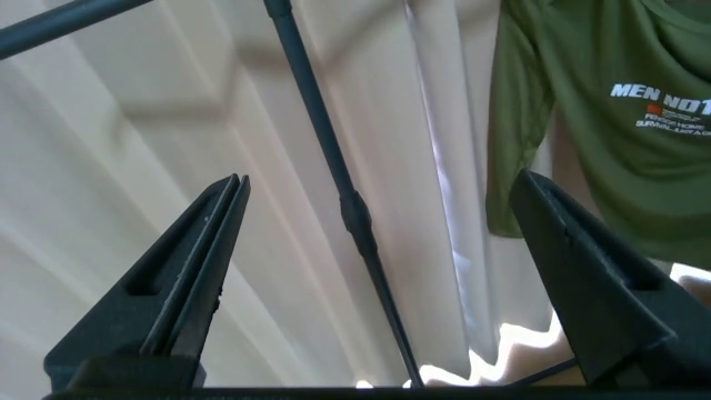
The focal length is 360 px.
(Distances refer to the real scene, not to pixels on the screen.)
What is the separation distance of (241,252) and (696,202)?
2.313 ft

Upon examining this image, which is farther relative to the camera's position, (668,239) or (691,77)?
(668,239)

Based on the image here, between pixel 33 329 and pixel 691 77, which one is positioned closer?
pixel 691 77

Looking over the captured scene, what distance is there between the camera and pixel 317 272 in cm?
72.4

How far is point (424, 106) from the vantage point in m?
0.581

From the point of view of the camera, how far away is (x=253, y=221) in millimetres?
625

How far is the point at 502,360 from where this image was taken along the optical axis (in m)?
1.030

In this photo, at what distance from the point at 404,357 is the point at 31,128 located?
0.805 meters

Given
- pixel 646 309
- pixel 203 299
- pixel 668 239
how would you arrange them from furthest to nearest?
pixel 668 239
pixel 203 299
pixel 646 309

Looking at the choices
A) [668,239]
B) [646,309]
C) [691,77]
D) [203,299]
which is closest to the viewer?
[646,309]

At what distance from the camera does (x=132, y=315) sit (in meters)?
0.117

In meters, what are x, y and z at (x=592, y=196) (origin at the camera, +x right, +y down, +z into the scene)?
(0.398, -0.009, 0.593)

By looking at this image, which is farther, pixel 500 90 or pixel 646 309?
pixel 500 90

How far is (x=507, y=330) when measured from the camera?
99.0 cm

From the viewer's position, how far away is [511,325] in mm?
984

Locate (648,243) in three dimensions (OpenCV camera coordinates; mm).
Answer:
(480, 68, 579)

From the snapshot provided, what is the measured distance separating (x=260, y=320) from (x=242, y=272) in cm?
14.7

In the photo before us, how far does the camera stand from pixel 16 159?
0.486 meters

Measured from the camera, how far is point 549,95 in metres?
0.600

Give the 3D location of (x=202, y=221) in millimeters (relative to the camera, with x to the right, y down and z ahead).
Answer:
(-68, 9, 165)

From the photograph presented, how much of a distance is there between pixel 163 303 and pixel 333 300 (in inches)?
26.84

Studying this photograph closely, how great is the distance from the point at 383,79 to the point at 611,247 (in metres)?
0.465
